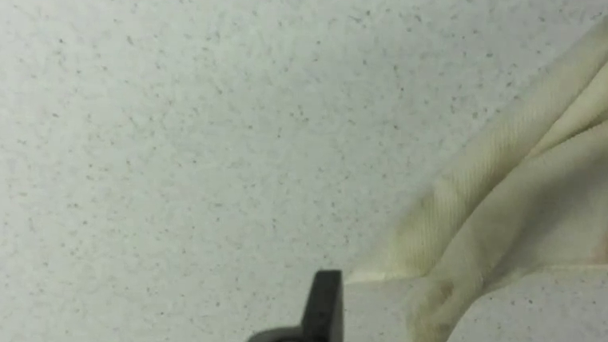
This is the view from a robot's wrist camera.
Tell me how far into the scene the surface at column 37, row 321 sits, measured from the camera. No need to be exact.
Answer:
36 cm
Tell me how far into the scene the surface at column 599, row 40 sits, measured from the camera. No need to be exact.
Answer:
25 cm
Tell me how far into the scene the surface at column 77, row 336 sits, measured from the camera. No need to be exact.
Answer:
36 cm
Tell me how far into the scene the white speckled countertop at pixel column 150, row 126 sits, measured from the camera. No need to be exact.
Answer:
30 cm
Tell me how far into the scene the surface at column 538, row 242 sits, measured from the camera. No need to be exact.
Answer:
28 cm
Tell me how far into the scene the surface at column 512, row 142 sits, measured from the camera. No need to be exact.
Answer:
27 cm
